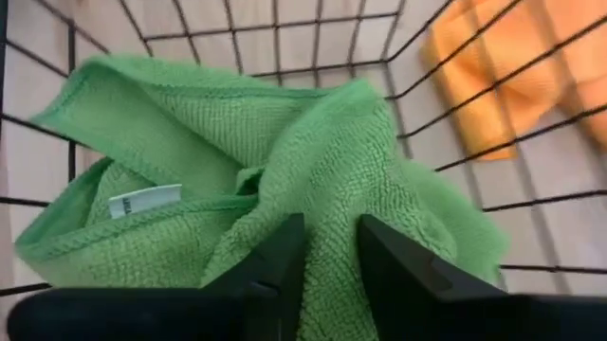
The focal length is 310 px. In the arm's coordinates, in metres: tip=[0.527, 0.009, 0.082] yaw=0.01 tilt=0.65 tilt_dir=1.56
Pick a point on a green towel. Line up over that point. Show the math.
Green towel: at (331, 205)
Spot straight below the gripper: (335, 224)
Offset right in the image: about -0.003 m
Offset up in the image: about 0.004 m
Image right, in the arm's axes = (cos(yaw), sin(yaw)) = (cos(0.01), sin(0.01)) = (1.000, 0.010)
Image up, in the arm's axes = (-sin(yaw), cos(yaw)) = (-0.010, 1.000)
Move = offset right * image right + offset up * image up = -0.003 * (1.000, 0.010) + 0.004 * (-0.010, 1.000) = (-0.003, 0.004) m
New position = tip + move = (0.527, 0.009) + (-0.003, 0.004) = (0.524, 0.013) m
Distance to move = sqrt((-0.003)^2 + 0.004^2) = 0.005 m
Lined up already (within 0.02 m)? 0.005 < 0.02, so yes
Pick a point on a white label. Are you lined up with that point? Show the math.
White label: at (143, 201)
Spot straight below the gripper: (335, 224)
Offset right in the image: about -0.070 m
Offset up in the image: about 0.008 m
Image right, in the arm's axes = (cos(yaw), sin(yaw)) = (cos(0.01), sin(0.01)) = (1.000, 0.010)
Image up, in the arm's axes = (-sin(yaw), cos(yaw)) = (-0.010, 1.000)
Move = offset right * image right + offset up * image up = -0.070 * (1.000, 0.010) + 0.008 * (-0.010, 1.000) = (-0.070, 0.007) m
New position = tip + move = (0.527, 0.009) + (-0.070, 0.007) = (0.457, 0.016) m
Distance to move = sqrt((-0.070)^2 + 0.007^2) = 0.070 m
Lined up (within 0.02 m)? 0.070 >= 0.02, so no
